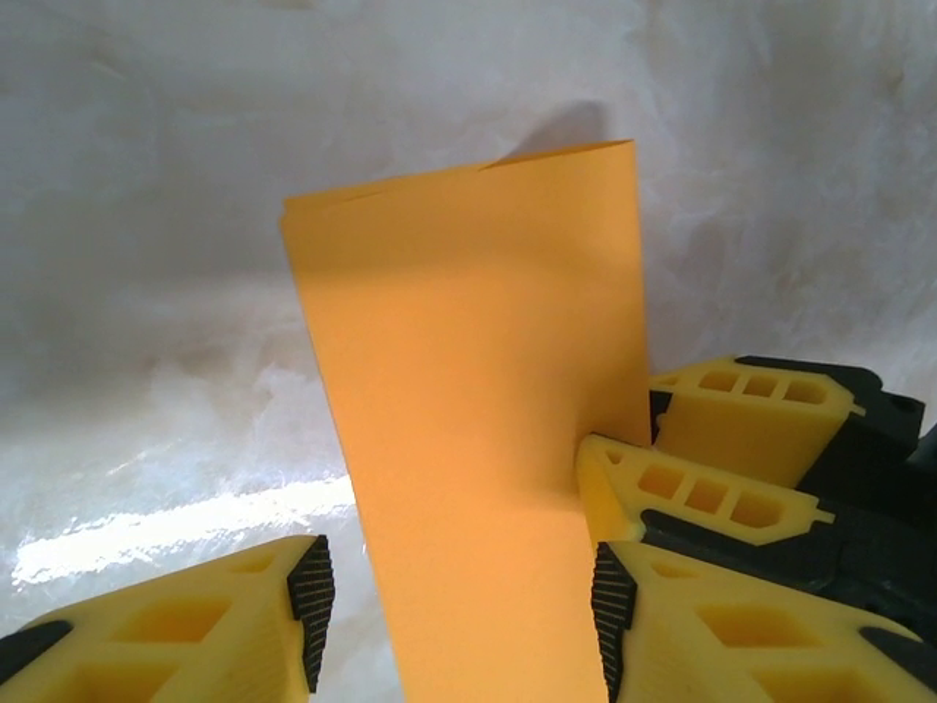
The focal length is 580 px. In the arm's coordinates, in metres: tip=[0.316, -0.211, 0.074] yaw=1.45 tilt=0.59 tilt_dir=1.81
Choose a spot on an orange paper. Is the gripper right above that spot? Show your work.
Orange paper: at (473, 303)
Where the gripper would land: (335, 441)
Gap right in the picture ~ 0.037 m
Gap up in the picture ~ 0.032 m
Picture right, in the arm's axes = (cos(yaw), sin(yaw)) = (cos(1.45), sin(1.45)) = (0.121, 0.993)
Picture up, in the arm's axes = (-sin(yaw), cos(yaw)) = (-0.993, 0.121)
Move = gap right * picture right + gap up * picture up = 0.037 * (0.121, 0.993) + 0.032 * (-0.993, 0.121) = (-0.027, 0.041) m
New position = tip + move = (0.316, -0.211) + (-0.027, 0.041) = (0.289, -0.170) m
Distance to move = sqrt((-0.027)**2 + 0.041**2) = 0.049 m
Lined up (within 0.02 m)? 0.049 >= 0.02, so no
